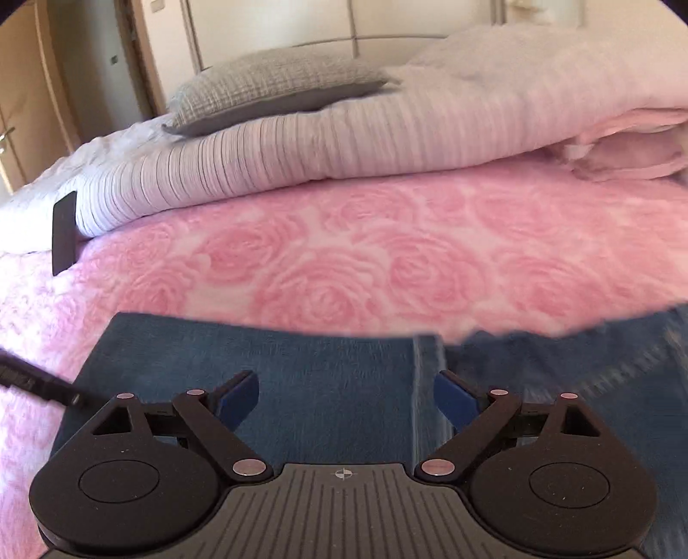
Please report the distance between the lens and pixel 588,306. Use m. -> Roughly 0.255 meters.
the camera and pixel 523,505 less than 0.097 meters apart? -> Yes.
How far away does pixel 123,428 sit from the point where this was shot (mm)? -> The depth is 71 millimeters.
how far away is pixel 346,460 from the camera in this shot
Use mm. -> The camera is 181 millimeters from pixel 346,460.
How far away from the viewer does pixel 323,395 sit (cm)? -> It's about 21.6 centimeters away.
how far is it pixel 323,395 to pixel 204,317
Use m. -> I'd say 0.162 meters.
